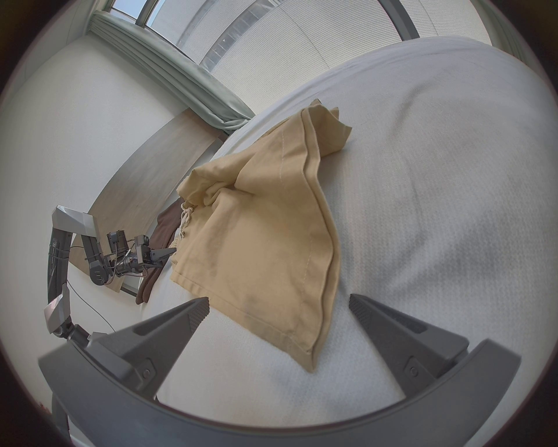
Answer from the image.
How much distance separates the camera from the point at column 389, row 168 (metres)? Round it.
It's about 0.09 metres away.
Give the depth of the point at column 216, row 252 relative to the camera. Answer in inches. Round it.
About 6 inches.
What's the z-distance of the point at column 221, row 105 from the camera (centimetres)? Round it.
I'd say 99 centimetres.
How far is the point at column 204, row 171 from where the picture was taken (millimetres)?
220 millimetres, roughly.
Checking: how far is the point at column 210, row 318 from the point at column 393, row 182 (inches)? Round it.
It's about 8 inches.
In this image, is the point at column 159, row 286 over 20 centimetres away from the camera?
yes
